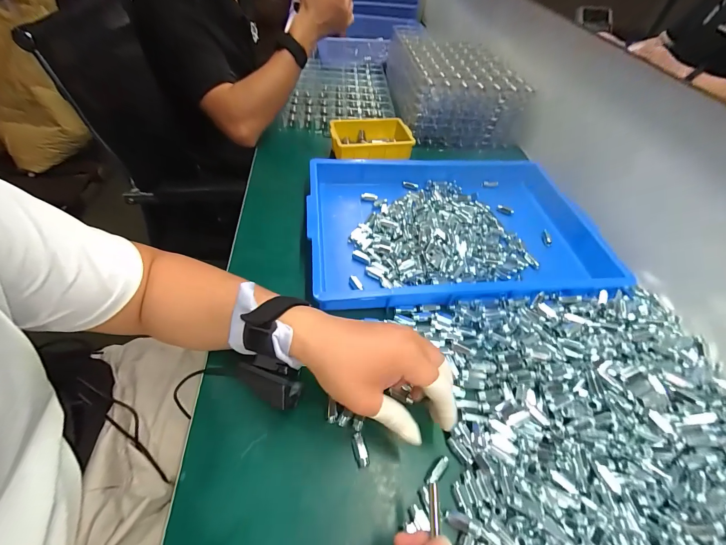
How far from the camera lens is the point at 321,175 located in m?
0.547

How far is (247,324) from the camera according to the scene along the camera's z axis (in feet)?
0.902

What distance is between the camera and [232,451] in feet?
0.962

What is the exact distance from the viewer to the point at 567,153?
0.639 m

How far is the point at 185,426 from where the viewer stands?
0.409 metres

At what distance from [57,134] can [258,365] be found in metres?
1.973

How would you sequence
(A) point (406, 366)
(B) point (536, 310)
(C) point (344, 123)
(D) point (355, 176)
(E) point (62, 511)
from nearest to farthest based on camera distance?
1. (A) point (406, 366)
2. (E) point (62, 511)
3. (B) point (536, 310)
4. (D) point (355, 176)
5. (C) point (344, 123)

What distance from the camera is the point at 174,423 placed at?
0.405 meters

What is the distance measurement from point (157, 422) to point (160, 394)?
0.033 m

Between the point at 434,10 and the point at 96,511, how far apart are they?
161.2 centimetres

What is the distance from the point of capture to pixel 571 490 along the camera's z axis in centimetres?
28.2

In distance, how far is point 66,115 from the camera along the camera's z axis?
147.5cm

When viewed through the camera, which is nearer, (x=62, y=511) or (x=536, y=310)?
(x=62, y=511)

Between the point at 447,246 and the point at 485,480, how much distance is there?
0.273 metres

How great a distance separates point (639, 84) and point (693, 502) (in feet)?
1.788

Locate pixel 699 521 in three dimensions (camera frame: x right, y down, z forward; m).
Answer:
(0.284, 0.210, 0.265)

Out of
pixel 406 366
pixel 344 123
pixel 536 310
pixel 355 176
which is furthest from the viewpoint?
pixel 344 123

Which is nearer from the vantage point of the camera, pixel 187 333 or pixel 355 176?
pixel 187 333

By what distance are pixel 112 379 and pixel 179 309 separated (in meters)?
0.203

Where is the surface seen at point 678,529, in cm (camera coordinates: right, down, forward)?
(25.6, 20.9, 25.6)

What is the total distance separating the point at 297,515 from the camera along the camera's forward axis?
0.874 feet

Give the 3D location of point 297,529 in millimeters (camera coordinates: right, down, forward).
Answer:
(-54, 212, 260)
